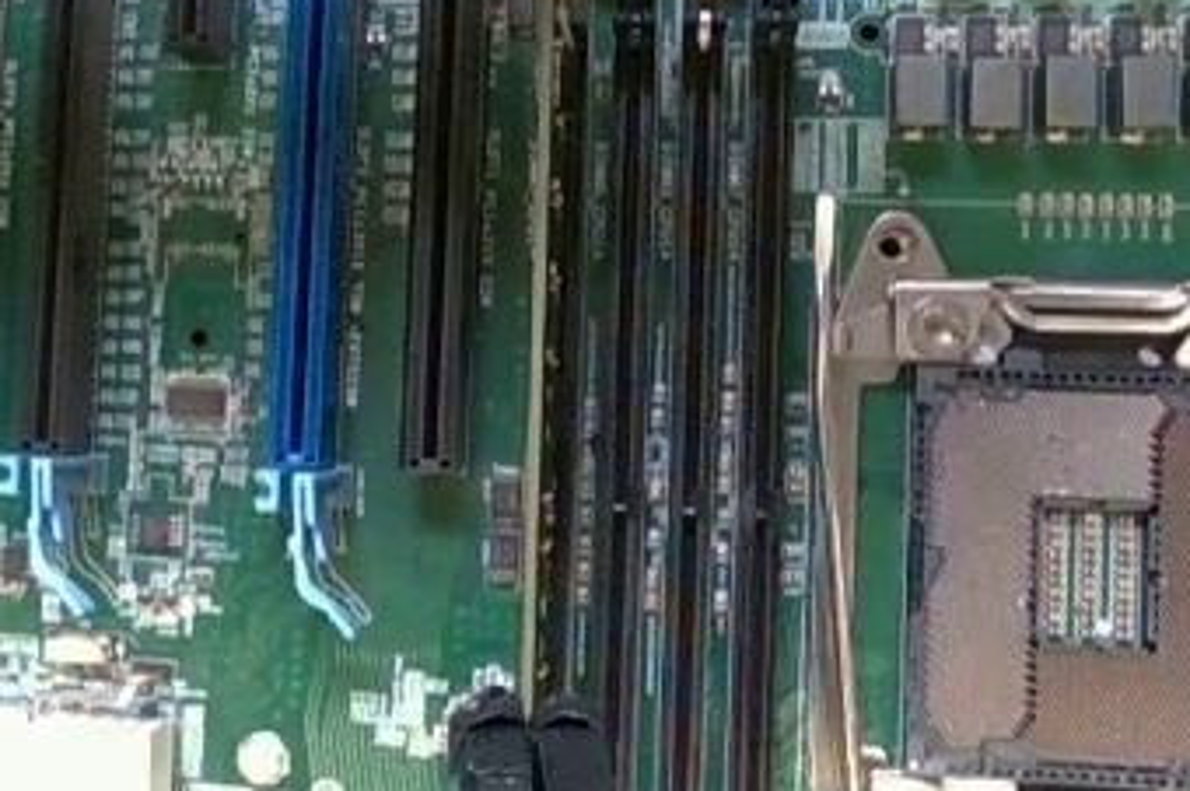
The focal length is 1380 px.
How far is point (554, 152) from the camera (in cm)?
20.7
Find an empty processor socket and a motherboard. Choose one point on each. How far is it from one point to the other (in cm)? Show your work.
Empty processor socket: at (1107, 558), depth ~ 19.5 cm
Motherboard: at (351, 75), depth ~ 21.7 cm
Difference in the image plane ~ 13.1 cm
Depth difference = 21.7 - 19.5 = 2.2 cm
Distance = sqrt(difference in the image plane**2 + depth difference**2) = sqrt(13.1**2 + 2.2**2) = 13.3 cm
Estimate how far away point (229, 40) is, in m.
0.22
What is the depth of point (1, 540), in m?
0.22
